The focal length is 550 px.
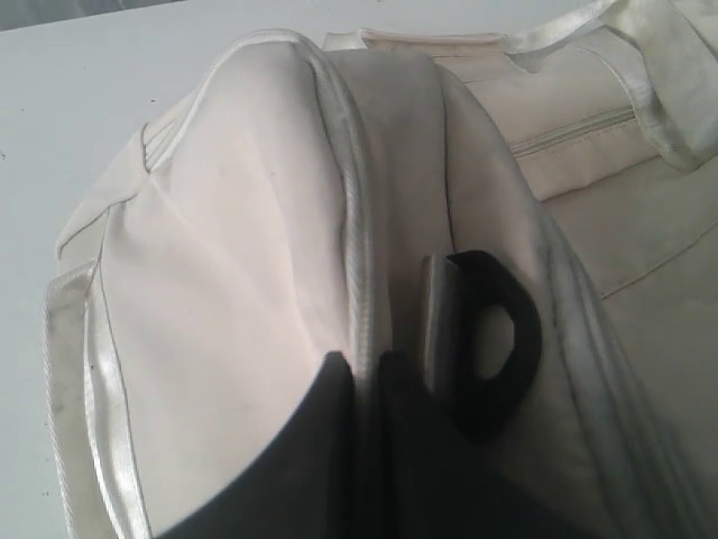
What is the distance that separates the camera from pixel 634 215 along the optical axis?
1.091 feet

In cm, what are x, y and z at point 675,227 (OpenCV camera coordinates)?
(18.8, -1.0, 32.9)

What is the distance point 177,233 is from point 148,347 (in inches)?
2.01

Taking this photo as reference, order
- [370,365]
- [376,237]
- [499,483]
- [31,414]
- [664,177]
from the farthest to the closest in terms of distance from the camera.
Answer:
[664,177]
[31,414]
[376,237]
[370,365]
[499,483]

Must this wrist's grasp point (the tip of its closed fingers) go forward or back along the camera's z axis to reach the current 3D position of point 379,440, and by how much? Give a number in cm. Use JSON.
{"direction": "back", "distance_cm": 2.7}

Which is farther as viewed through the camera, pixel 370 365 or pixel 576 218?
pixel 576 218

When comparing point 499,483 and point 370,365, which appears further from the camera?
point 370,365

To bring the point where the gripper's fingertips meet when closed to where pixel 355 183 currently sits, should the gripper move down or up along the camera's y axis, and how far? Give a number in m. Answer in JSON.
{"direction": "up", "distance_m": 0.047}

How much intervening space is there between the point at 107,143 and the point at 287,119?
0.286 m

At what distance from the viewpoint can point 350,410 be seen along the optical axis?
0.093 metres

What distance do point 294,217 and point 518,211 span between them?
0.068 meters

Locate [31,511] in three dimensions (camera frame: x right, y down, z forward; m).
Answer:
(-0.152, 0.125, 0.259)

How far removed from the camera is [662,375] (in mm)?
278

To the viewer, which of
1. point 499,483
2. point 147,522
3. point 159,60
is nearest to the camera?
point 499,483

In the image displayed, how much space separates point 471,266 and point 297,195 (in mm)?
54

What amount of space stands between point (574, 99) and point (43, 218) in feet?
1.120

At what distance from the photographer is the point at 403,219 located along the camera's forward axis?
15.6 cm

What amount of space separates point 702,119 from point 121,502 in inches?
15.28

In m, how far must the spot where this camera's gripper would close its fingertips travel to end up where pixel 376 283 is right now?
0.024

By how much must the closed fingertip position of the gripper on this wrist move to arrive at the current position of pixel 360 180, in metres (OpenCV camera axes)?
(-0.001, -0.047, 0.016)

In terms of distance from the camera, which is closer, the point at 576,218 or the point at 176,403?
the point at 176,403

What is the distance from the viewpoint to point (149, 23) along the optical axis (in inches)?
18.12

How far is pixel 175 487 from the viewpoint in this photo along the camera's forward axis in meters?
0.217

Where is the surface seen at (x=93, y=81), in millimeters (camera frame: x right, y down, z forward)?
(-198, -122, 418)

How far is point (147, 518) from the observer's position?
22.0 cm

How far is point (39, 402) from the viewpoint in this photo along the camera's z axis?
0.286 metres

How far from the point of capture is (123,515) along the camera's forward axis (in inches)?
9.03
